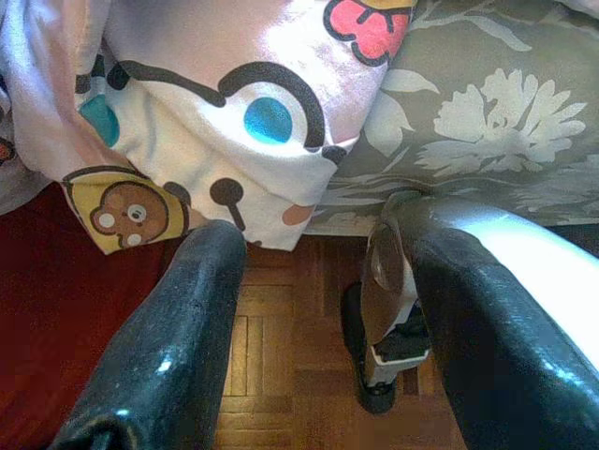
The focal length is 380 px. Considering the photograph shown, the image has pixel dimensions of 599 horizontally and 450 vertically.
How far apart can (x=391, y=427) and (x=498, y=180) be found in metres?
0.490

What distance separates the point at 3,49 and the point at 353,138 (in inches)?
8.39

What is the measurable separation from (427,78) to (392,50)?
0.130 ft

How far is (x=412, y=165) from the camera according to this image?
0.979 feet

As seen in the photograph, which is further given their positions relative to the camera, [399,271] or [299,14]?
[399,271]

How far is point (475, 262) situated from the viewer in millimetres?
77

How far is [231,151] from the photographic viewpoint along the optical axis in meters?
0.219

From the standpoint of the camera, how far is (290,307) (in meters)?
0.682

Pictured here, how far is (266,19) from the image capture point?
0.683 feet

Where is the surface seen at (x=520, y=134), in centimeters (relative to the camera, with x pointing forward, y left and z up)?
(26.3, -15.2, 6.4)

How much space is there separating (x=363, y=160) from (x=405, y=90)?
6.1 cm

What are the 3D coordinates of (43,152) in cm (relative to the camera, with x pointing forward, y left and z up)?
(24.4, 16.7, 4.8)

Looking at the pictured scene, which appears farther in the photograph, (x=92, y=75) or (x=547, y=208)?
(x=547, y=208)

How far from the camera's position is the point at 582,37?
0.238m

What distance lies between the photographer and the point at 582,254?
0.645 ft

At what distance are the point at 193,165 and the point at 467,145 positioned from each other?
190mm

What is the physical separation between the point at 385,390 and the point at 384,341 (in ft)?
0.785

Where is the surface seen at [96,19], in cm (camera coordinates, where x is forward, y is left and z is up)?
(17.9, 9.7, 9.8)

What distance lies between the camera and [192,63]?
0.211m

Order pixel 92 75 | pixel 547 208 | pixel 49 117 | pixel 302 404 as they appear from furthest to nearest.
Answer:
pixel 302 404
pixel 547 208
pixel 49 117
pixel 92 75

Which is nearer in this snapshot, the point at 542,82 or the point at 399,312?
the point at 542,82

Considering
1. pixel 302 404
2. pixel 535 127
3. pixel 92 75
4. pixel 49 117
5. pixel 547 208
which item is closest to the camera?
pixel 92 75

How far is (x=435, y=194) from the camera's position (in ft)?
1.165
